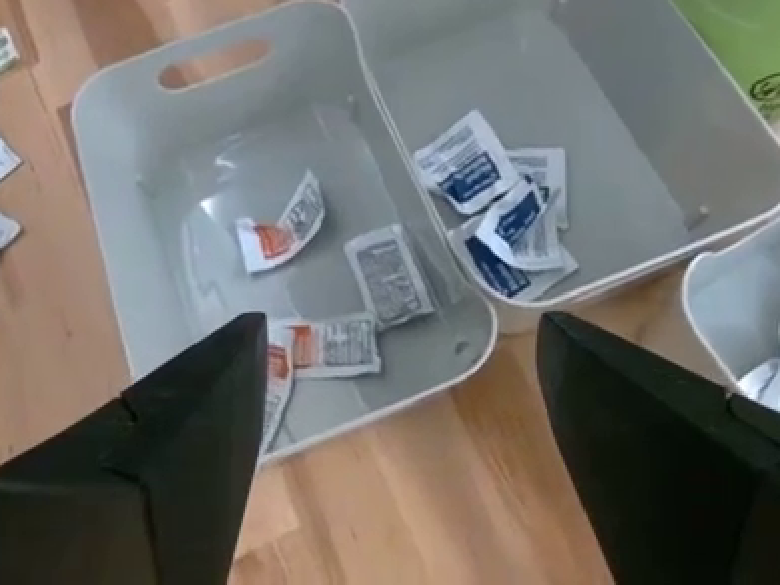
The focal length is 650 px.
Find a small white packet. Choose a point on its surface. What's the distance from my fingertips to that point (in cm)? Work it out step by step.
Where the fingertips would meet: at (414, 333), depth: about 10.9 cm
Small white packet: at (390, 281), depth: about 32.7 cm
Ahead = object depth - fingertip depth = 32.7 - 10.9 = 21.8 cm
Right of the fingertips: about 0.9 cm
Down from the fingertips: about 1.1 cm
Distance = sqrt(ahead^2 + right^2 + down^2) = sqrt(21.8^2 + 0.9^2 + 1.1^2) = 21.8 cm
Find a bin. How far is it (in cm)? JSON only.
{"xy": [542, 37], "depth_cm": 38.6}
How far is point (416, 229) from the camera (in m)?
0.325
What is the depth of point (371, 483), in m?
0.299
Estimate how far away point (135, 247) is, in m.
0.311
